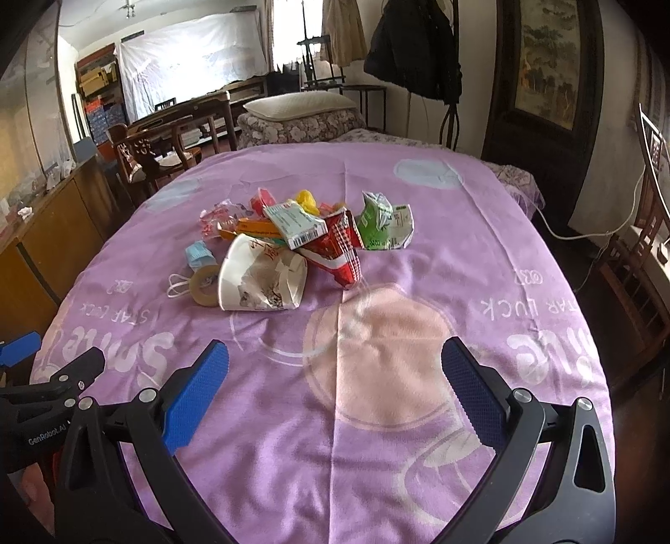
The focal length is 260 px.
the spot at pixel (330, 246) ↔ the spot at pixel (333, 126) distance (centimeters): 150.0
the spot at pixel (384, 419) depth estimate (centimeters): 18.4
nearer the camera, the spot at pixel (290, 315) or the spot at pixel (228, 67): spot at pixel (290, 315)
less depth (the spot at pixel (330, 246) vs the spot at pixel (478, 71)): spot at pixel (330, 246)
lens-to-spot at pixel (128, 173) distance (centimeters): 106.4
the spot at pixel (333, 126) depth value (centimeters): 146.0
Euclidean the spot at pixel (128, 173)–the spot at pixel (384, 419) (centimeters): 167.4
